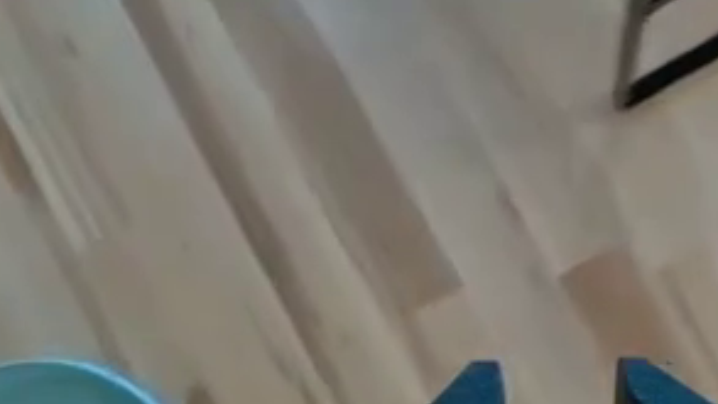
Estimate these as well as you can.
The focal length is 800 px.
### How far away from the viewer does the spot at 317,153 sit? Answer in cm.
The depth is 42.9cm.

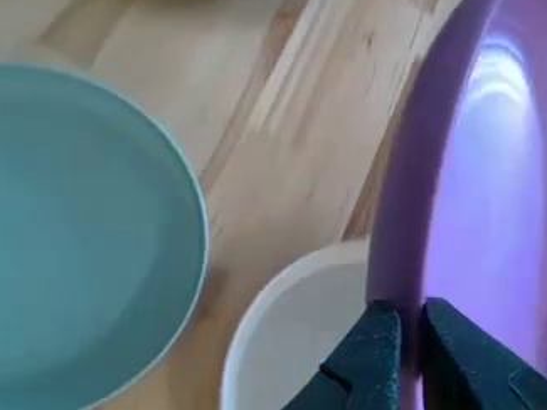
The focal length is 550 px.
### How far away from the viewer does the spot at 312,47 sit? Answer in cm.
The depth is 38.4cm.

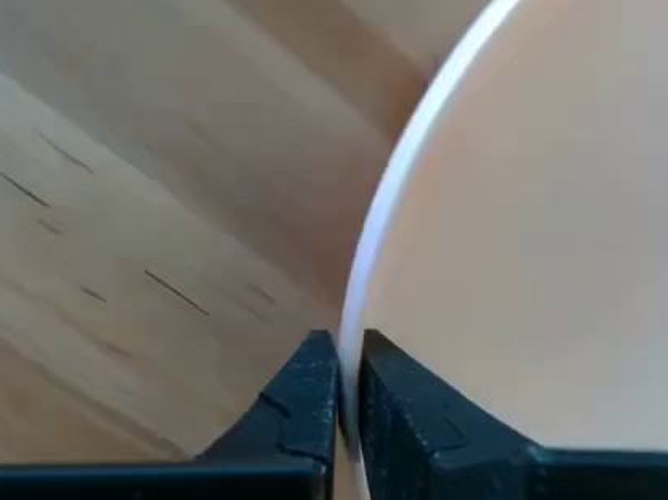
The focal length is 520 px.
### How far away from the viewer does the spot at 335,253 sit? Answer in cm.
The depth is 13.8cm.

